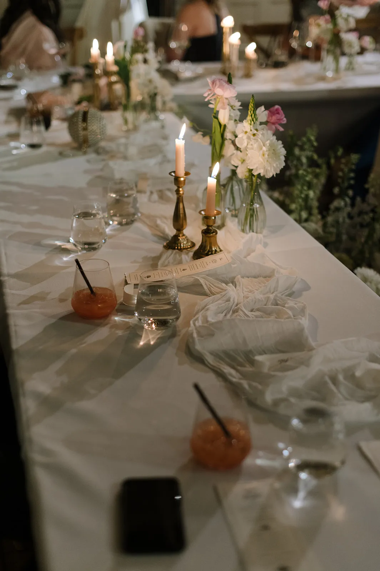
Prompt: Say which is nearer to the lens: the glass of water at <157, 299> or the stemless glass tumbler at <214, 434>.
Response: the stemless glass tumbler

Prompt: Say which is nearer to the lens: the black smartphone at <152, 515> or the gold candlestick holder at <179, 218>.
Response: the black smartphone

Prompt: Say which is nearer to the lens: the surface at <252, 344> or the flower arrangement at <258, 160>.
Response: the surface at <252, 344>

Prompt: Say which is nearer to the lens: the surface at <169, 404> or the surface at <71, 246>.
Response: the surface at <169, 404>

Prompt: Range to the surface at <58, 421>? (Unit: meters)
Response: 1.21m

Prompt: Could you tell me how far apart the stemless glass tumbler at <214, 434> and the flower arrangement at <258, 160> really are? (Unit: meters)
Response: 0.69m

